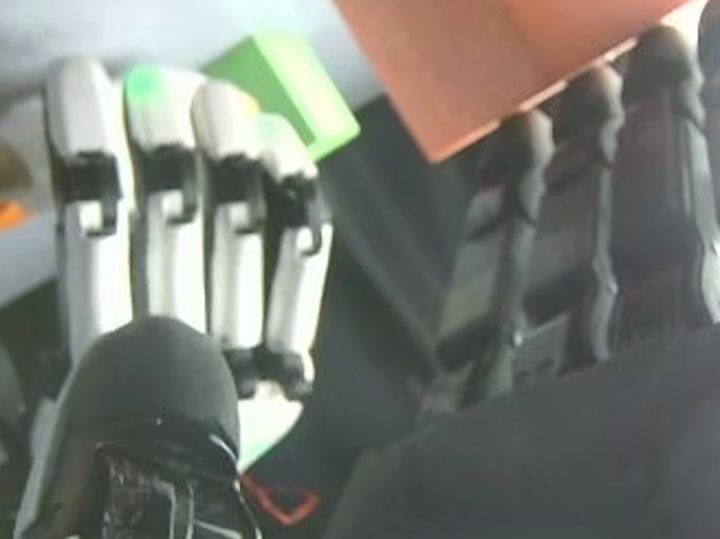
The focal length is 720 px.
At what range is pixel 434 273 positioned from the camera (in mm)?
959

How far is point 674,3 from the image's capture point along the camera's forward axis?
0.530ft

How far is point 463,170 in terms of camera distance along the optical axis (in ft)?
3.156

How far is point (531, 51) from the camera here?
15.6 centimetres

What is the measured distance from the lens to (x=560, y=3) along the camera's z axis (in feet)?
0.514

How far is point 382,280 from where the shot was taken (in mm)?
955
